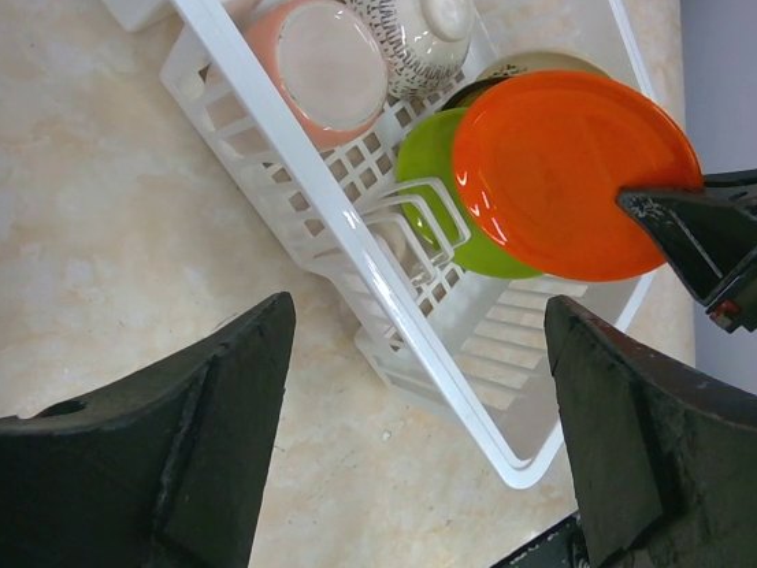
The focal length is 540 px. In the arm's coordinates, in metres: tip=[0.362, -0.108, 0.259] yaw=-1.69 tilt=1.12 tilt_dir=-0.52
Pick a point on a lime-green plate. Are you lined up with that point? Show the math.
Lime-green plate: pixel (431, 158)
Spot straight below the gripper: (186, 302)
Gap right in the picture ≈ 0.155 m
Gap up in the picture ≈ 0.106 m
Picture right, in the arm's axes = (cos(yaw), sin(yaw)) = (cos(-1.69), sin(-1.69)) = (-0.119, -0.993)
Picture up, in the arm's axes = (-sin(yaw), cos(yaw)) = (0.993, -0.119)
Move = gap right × picture right + gap up × picture up = 0.155 × (-0.119, -0.993) + 0.106 × (0.993, -0.119) = (0.087, -0.167) m
New position = tip + move = (0.362, -0.108) + (0.087, -0.167) = (0.449, -0.275) m
Length of the move = √(0.087² + (-0.167)²) = 0.188 m
Lined up (within 0.02 m)? 0.188 ≥ 0.02, so no
